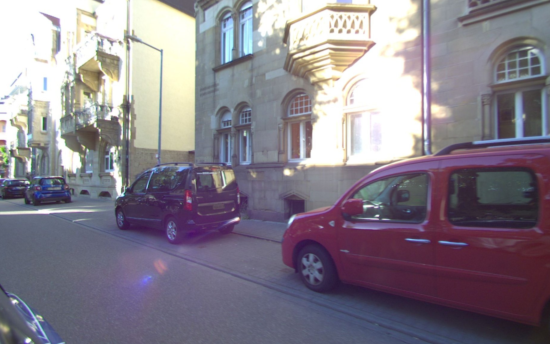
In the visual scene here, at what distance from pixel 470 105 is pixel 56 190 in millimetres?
18893

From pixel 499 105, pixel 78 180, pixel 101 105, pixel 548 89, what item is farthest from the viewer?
pixel 78 180

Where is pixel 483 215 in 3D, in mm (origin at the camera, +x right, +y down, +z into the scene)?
(1924, 389, 2795)

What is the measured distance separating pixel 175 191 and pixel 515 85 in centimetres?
706

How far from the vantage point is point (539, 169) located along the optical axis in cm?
257

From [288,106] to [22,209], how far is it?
48.4 ft

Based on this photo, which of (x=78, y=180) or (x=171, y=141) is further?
(x=78, y=180)

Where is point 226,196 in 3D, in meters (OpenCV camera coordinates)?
(-1.15, 0.55, 7.03)

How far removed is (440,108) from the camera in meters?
6.44

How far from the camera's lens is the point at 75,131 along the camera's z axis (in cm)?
1833

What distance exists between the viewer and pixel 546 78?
17.7ft

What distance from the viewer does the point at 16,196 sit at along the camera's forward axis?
21010 millimetres

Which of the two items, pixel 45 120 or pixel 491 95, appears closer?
pixel 491 95

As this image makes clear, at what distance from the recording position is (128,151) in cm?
1652

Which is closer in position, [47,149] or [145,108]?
[145,108]

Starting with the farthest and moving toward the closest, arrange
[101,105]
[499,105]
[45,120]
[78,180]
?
[45,120], [78,180], [101,105], [499,105]

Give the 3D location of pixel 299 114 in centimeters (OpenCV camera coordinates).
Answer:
(81, -181, 977)

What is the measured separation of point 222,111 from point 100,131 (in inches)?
358

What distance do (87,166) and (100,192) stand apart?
389 centimetres

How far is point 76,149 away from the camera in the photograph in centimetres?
2095

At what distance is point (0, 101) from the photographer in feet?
181

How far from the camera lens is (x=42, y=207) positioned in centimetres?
1552

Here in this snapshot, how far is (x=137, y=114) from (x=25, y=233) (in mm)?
9941
